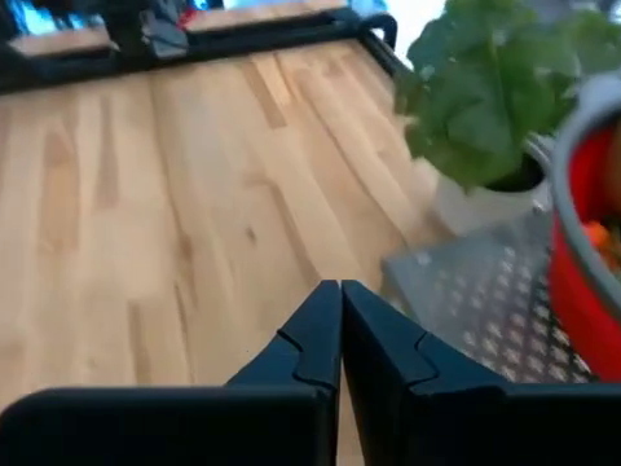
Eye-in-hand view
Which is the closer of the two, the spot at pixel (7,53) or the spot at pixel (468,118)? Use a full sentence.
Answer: Weighing the spot at pixel (7,53) against the spot at pixel (468,118) for camera distance, the nearer is the spot at pixel (468,118).
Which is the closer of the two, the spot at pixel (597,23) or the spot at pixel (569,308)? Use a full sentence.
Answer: Weighing the spot at pixel (597,23) against the spot at pixel (569,308) for camera distance, the nearer is the spot at pixel (569,308).
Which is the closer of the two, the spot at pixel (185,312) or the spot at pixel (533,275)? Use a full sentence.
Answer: Weighing the spot at pixel (185,312) against the spot at pixel (533,275) for camera distance, the nearer is the spot at pixel (533,275).
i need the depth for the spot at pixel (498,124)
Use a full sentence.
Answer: The spot at pixel (498,124) sits 28 cm from the camera.
